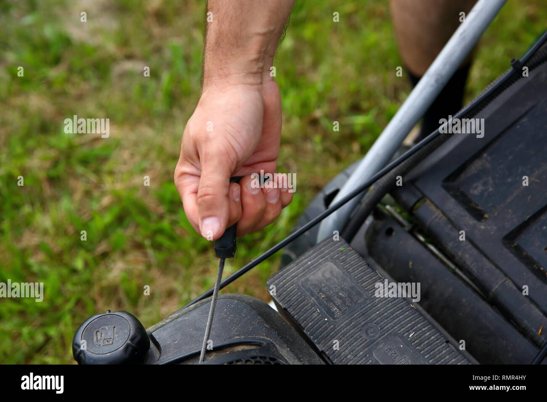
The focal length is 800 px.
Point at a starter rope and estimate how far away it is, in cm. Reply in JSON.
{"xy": [212, 308], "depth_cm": 61.7}
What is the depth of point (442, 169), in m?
0.729
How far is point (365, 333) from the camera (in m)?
0.644
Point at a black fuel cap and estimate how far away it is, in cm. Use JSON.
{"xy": [110, 339], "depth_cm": 59.0}
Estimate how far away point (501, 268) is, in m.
0.676
